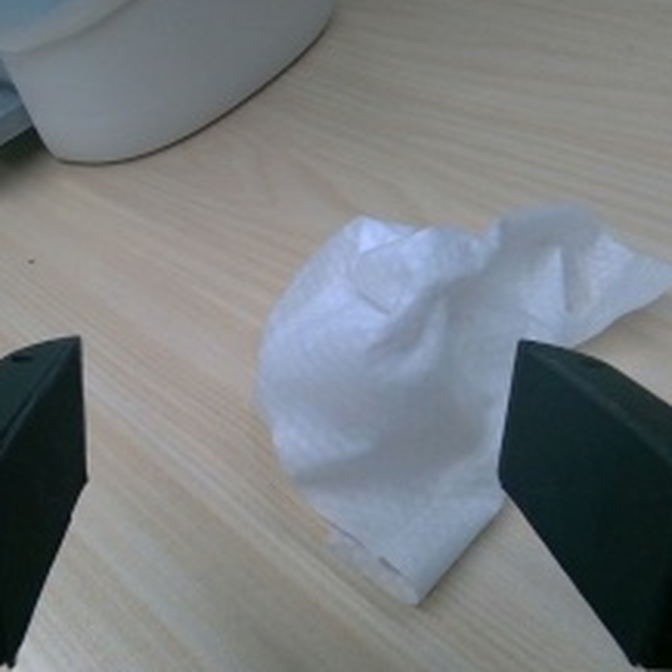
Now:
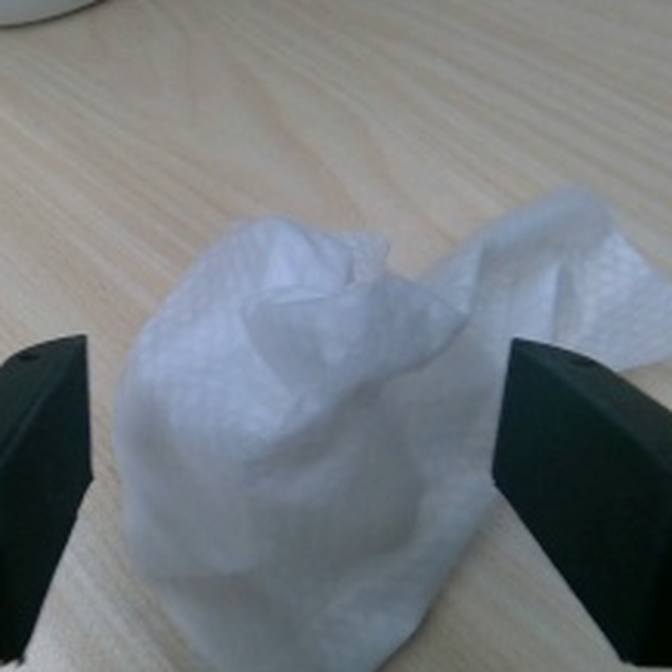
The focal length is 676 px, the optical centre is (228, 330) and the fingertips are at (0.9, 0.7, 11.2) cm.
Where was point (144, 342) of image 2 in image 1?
[274, 316]
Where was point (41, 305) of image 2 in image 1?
[179, 333]
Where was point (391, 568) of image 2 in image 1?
[474, 463]
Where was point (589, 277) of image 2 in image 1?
[590, 266]
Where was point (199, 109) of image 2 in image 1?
[275, 194]
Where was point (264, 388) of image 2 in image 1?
[369, 315]
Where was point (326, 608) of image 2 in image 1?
[431, 486]
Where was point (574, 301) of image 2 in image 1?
[580, 282]
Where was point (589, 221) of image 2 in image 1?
[580, 222]
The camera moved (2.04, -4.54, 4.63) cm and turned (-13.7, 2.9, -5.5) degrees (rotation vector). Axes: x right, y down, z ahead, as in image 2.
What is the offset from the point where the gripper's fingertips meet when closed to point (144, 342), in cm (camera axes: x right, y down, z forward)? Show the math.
Match in image 1: (274, 316)
Lens distortion: small
With the camera's turn undone = (274, 316) rotated by (13.7, -2.9, 5.5) degrees = (250, 154)
Parallax in y = 154 − 342 = -188 px
Pixels from centre = 154 − 330 = -176 px
Depth = (focal length × move down − pixels from centre × move ahead) ÷ parallax = (676 × (-4.54) − (-176) × 4.63) ÷ (-188) = (-3069.04 − (-814.88)) ÷ (-188) = -2254.16 ÷ (-188) = 12.0 cm
Right of the camera = (x − centre x) × depth ÷ focal length = (144 − 228) × 12.0 ÷ 676 = -1.5 cm
Down from the camera = (y − centre y) × depth ÷ focal length = (342 − 330) × 12.0 ÷ 676 = 0.2 cm
Offset = (right, down, depth) − fingertips = (-1.5, 0.2, 12.0) − (0.9, 0.7, 11.2) = (-2.4, -0.5, 0.8) cm
Between the fingers? maybe
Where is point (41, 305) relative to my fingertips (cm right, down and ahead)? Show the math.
Match in image 1: (179, 333)
Lens distortion: small
With the camera's turn undone = (179, 333) rotated by (13.7, -2.9, 5.5) degrees = (150, 162)
Parallax in y = 162 − 305 = -143 px
Pixels from centre = 162 − 330 = -168 px
Depth = (focal length × move down − pixels from centre × move ahead) ÷ parallax = (676 × (-4.54) − (-168) × 4.63) ÷ (-143) = (-3069.04 − (-777.84)) ÷ (-143) = -2291.2 ÷ (-143) = 16.0 cm
Right of the camera = (x − centre x) × depth ÷ focal length = (41 − 228) × 16.0 ÷ 676 = -4.4 cm
Down from the camera = (y − centre y) × depth ÷ focal length = (305 − 330) × 16.0 ÷ 676 = -0.6 cm
Offset = (right, down, depth) − fingertips = (-4.4, -0.6, 16.0) − (0.9, 0.7, 11.2) = (-5.3, -1.3, 4.8) cm
Between the fingers? no
